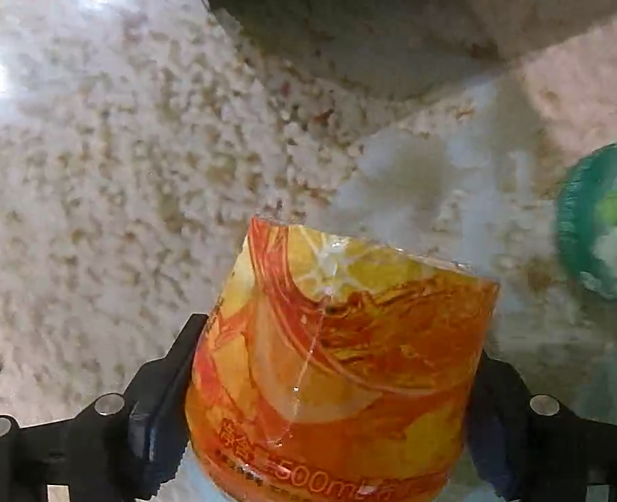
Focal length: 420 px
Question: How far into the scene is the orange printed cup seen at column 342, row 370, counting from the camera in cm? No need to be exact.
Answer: 6 centimetres.

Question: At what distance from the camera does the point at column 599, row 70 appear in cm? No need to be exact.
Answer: 14 centimetres.

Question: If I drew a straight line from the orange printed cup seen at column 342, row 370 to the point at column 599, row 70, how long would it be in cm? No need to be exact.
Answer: 17 centimetres.

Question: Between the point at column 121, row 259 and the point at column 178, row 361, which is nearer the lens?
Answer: The point at column 178, row 361.

